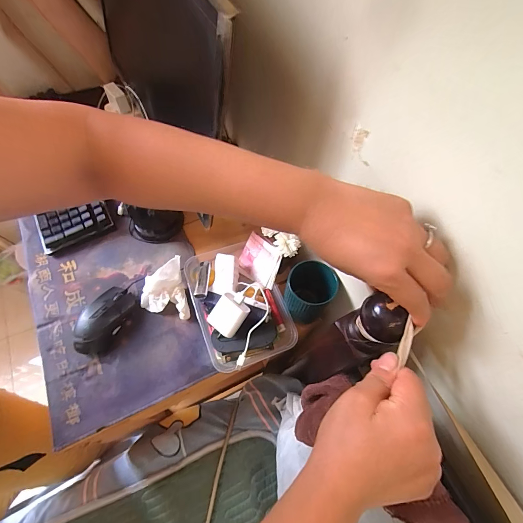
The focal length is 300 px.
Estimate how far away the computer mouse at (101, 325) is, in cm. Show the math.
Endpoints: (124, 288), (80, 353)
Actual size ≈ 13.2 cm
Size in pixels = √((124 - 80)² + (353 - 288)²) = 78 px
Distance = focal length · actual size / size in pixels = 300 · 13.2 / 78 = 50.8 cm
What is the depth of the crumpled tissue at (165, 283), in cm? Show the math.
Endpoints: (179, 256), (180, 318)
Actual size ≈ 10.6 cm
Size in pixels = √((180 - 179)² + (318 - 256)²) = 62 px
Distance = focal length · actual size / size in pixels = 300 · 10.6 / 62 = 51.3 cm
